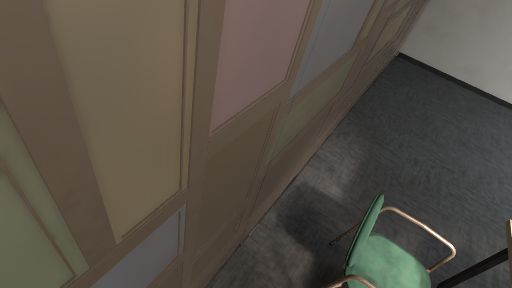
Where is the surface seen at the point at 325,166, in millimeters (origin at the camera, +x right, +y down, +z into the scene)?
(645, 209, 2664)

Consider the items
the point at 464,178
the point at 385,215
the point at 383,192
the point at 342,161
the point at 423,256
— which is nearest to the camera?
the point at 423,256

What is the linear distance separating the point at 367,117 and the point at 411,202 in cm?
115.2

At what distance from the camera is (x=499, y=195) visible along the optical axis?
9.470 ft

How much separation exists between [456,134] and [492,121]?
35.55 inches

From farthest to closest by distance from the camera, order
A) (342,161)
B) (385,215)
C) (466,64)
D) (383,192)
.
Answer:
(466,64)
(342,161)
(383,192)
(385,215)

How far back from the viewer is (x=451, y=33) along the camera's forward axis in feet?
13.875

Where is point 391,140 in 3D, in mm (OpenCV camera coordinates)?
(1487, -38, 3150)

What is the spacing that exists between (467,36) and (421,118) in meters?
1.666

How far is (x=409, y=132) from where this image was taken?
10.917 feet

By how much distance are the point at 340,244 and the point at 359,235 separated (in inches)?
35.52

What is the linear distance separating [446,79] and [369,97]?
183.9 cm

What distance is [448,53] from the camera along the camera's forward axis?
14.352 ft

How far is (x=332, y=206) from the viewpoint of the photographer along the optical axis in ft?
7.748

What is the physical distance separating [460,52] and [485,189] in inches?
94.51

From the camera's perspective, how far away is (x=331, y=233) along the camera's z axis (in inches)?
85.96

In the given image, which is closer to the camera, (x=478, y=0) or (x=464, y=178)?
(x=464, y=178)

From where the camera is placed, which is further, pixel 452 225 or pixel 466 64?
pixel 466 64

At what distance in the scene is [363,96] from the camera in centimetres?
367.3

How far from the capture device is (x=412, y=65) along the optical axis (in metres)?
4.663

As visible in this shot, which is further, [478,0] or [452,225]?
[478,0]

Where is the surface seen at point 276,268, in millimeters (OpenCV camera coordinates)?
(137, 829, 1911)

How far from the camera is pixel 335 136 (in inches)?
118.04
